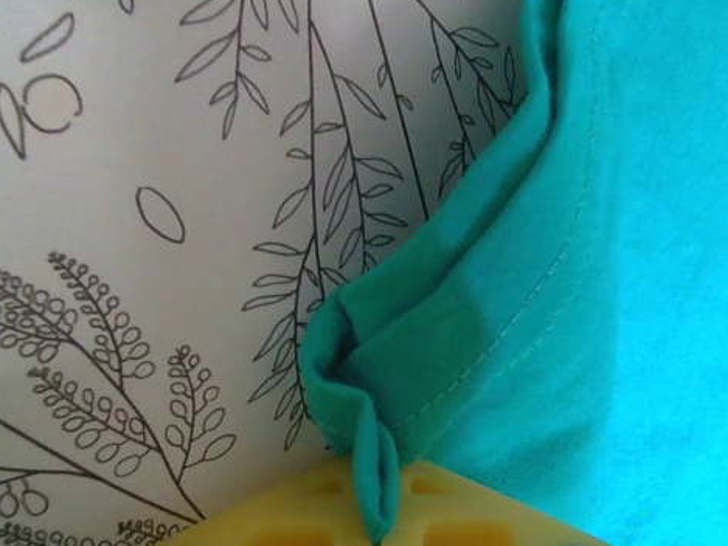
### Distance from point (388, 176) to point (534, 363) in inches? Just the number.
1.6

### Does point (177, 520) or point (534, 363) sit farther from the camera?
point (534, 363)

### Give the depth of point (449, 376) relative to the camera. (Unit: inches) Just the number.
3.5

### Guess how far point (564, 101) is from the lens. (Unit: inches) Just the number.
3.7

